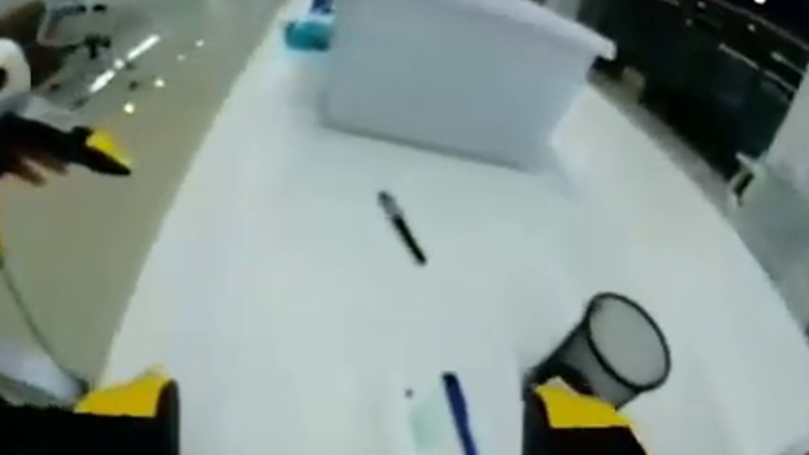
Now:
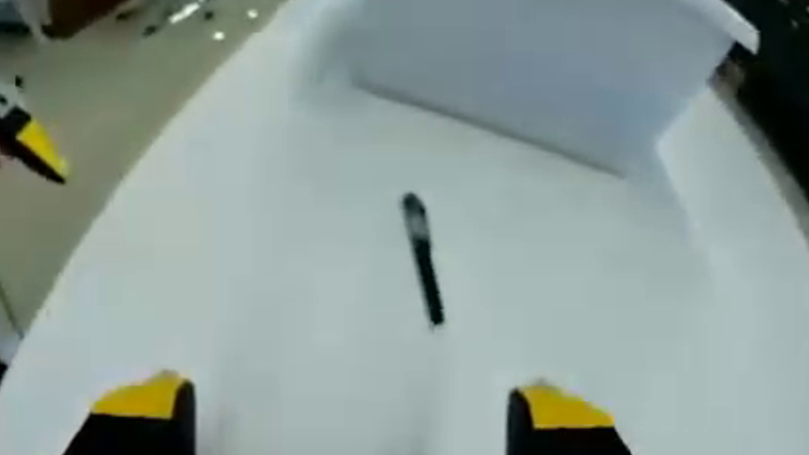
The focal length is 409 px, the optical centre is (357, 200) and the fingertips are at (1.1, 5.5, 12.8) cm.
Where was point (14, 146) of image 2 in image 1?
[82, 152]
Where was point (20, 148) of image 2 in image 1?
[88, 153]
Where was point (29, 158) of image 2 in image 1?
[98, 161]
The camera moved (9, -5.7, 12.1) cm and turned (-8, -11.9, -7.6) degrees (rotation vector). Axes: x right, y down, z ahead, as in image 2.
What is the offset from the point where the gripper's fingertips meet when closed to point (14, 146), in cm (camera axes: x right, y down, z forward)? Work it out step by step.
In image 1: (82, 152)
Lens distortion: too large to triangulate
Estimated depth ~ 19.4 cm
Right of the camera ~ -22.2 cm
Down from the camera ~ -3.5 cm
Offset = (right, down, depth) - fingertips = (-22.2, -3.5, 19.4) - (1.1, 5.5, 12.8) = (-23.3, -9.0, 6.6) cm
Is that point where the fingertips would close? no
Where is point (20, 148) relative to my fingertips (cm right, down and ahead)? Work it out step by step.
In image 1: (88, 153)
Lens distortion: too large to triangulate
Estimated depth ~ 19.4 cm
Right of the camera ~ -21.6 cm
Down from the camera ~ -3.3 cm
Offset = (right, down, depth) - fingertips = (-21.6, -3.3, 19.4) - (1.1, 5.5, 12.8) = (-22.7, -8.8, 6.6) cm
Is that point where the fingertips would close? no
